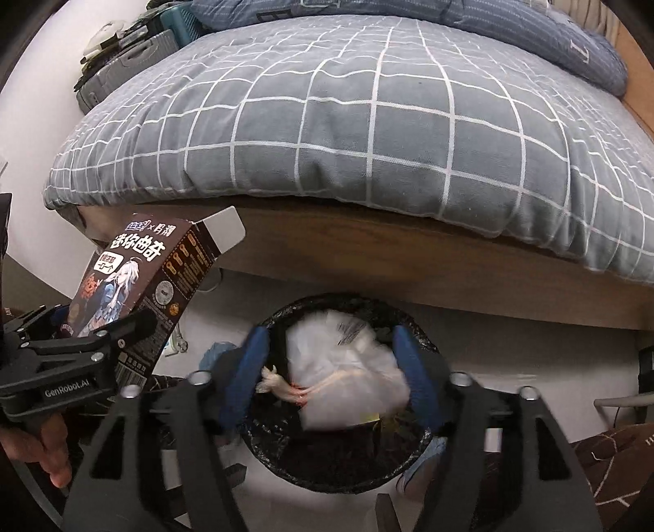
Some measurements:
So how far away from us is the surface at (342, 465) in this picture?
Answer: 27.6 centimeters
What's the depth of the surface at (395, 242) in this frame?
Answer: 22.4 centimeters
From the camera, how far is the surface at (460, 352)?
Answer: 52.4 centimeters
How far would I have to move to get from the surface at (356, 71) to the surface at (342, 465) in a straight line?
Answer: 44.5 centimeters
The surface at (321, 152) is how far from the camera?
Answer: 14.5 centimeters
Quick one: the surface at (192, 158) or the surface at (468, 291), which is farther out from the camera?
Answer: the surface at (468, 291)
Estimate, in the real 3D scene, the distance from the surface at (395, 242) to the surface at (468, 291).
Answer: 12.6 centimeters
